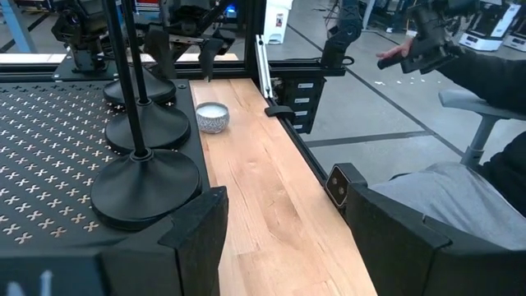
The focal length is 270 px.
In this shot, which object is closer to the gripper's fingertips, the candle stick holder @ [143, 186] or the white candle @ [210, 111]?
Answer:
candle stick holder
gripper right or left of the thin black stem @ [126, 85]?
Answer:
right
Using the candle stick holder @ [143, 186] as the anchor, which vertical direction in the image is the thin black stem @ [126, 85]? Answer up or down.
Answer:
up
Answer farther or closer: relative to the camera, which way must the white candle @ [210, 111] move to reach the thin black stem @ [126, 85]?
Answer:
closer
